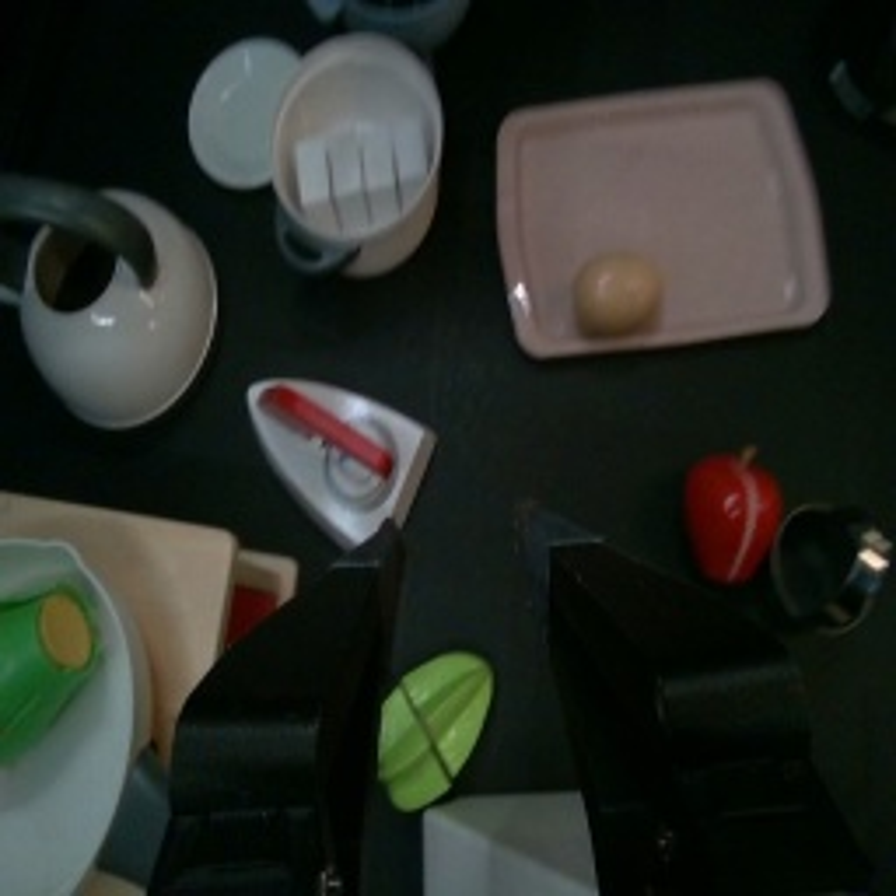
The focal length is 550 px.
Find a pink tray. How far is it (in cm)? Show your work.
Pixel: (666, 204)
Edge pixels: (497, 242), (816, 196)
Apparent span = √((816 - 497)² + (242 - 196)²) = 322 px
Actual span ≈ 23.9 cm
Depth = focal length · actual span / apparent span = 550 · 23.9 / 322 = 40.8 cm
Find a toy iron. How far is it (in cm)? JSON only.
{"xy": [344, 449], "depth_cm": 32.4}
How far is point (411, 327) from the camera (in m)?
0.390
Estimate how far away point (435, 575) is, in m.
0.351
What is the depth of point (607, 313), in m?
0.360
